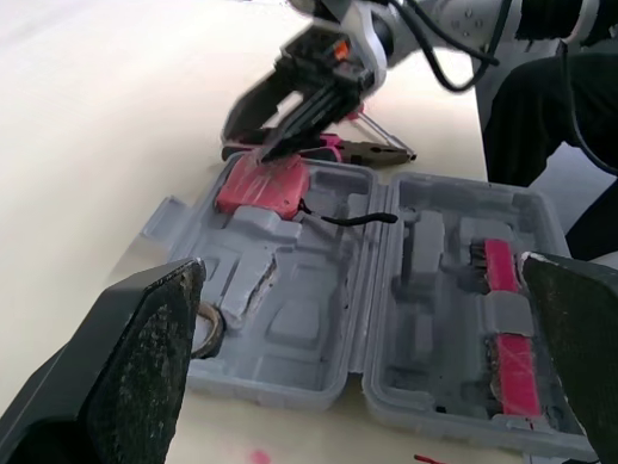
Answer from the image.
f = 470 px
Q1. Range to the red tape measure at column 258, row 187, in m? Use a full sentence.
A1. In camera coordinates, the red tape measure at column 258, row 187 has a depth of 0.340 m.

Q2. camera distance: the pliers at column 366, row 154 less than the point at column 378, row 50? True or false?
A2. false

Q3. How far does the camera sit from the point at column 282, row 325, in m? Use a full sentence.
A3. From where the picture was taken, the point at column 282, row 325 is about 0.263 m away.

